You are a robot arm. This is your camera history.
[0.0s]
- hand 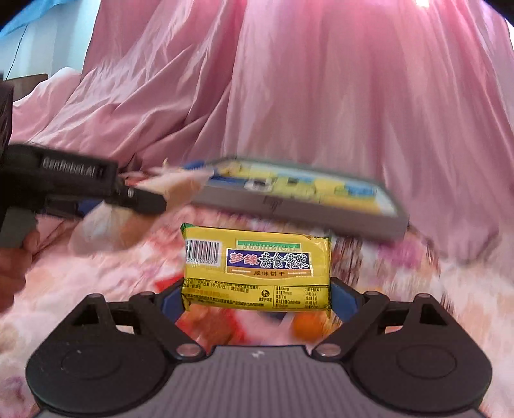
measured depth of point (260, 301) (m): 0.12
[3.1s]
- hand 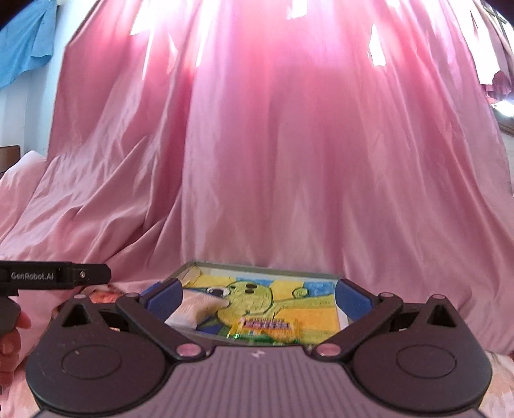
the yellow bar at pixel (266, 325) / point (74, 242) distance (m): 0.42
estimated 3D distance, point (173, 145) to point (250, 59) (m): 0.27
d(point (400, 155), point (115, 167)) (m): 0.71
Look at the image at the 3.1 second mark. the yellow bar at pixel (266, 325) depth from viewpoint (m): 0.35
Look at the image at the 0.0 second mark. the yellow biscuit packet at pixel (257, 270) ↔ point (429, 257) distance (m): 0.30
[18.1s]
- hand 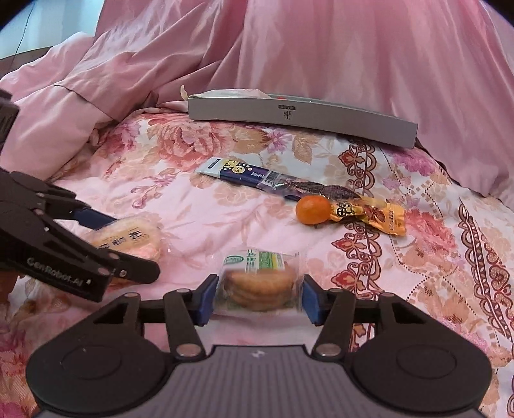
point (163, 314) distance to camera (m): 0.08
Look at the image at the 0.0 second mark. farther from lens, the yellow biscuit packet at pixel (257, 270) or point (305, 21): point (305, 21)
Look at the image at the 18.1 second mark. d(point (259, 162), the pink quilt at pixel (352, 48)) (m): 0.39
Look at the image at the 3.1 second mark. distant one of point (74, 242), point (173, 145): point (173, 145)
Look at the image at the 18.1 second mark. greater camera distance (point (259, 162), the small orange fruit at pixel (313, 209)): point (259, 162)
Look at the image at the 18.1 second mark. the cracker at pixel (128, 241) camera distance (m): 0.18
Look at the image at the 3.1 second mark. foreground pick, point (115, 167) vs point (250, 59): point (250, 59)
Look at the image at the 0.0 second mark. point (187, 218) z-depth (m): 0.34
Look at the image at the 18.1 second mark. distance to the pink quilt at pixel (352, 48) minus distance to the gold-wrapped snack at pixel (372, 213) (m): 0.16
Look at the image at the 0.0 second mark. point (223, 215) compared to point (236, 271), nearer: point (236, 271)
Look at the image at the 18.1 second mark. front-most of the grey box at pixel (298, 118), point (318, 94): grey box at pixel (298, 118)
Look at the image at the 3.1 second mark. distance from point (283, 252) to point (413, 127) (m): 0.38
